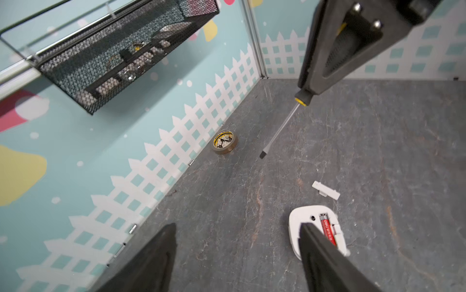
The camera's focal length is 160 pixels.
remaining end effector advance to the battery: 16 cm.
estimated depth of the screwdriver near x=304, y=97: 17 cm.
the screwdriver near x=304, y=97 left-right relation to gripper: Right.
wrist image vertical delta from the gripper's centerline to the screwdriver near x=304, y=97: 5 cm up.
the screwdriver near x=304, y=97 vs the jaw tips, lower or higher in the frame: Higher.
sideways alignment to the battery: 17 cm right.
